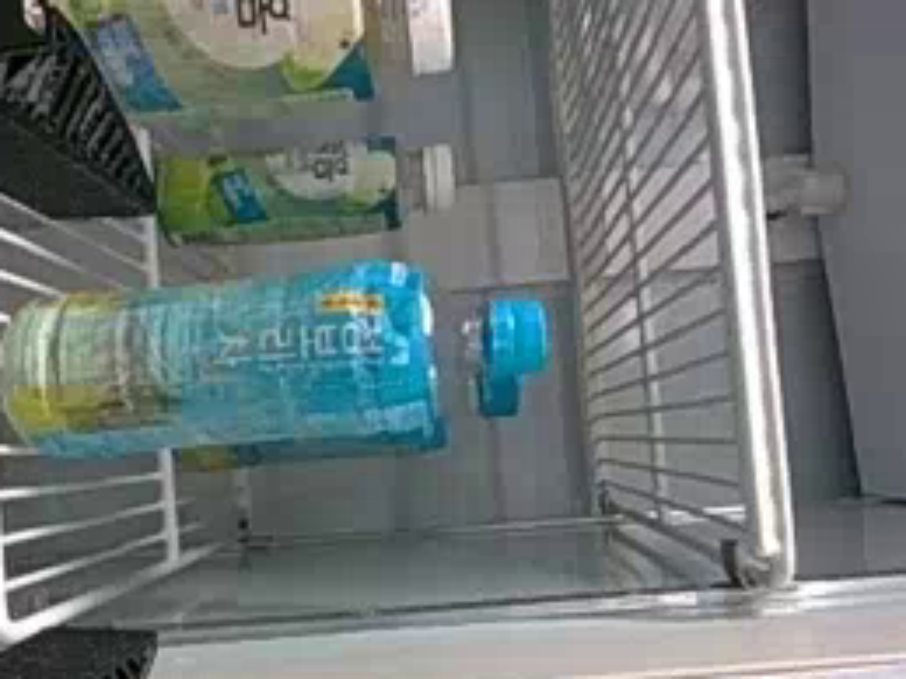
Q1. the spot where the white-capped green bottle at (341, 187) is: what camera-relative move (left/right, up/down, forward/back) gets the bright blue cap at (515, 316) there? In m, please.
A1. Left 0.085 meters, then up 0.094 meters, then forward 0.146 meters

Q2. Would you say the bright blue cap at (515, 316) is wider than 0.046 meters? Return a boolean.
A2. False

